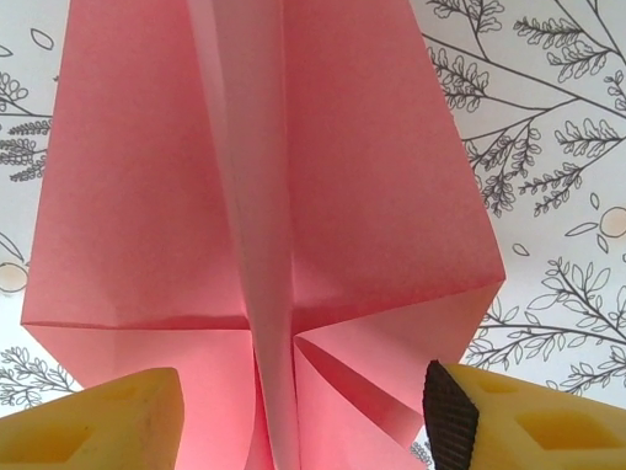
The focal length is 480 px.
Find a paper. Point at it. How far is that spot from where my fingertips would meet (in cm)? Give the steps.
Where the fingertips would meet: at (307, 388), depth ≈ 9.3 cm
Paper: at (263, 224), depth ≈ 10.3 cm
Forward = object depth - fingertip depth = 10.3 - 9.3 = 1.0 cm
Right of the fingertips ≈ -0.9 cm
Down from the fingertips ≈ -3.1 cm
Straight-line distance = sqrt(forward^2 + right^2 + down^2) = sqrt(1.0^2 + (-0.9)^2 + (-3.1)^2) = 3.4 cm
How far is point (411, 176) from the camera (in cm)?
10.4
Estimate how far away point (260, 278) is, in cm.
10.4
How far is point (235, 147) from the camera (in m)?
0.099
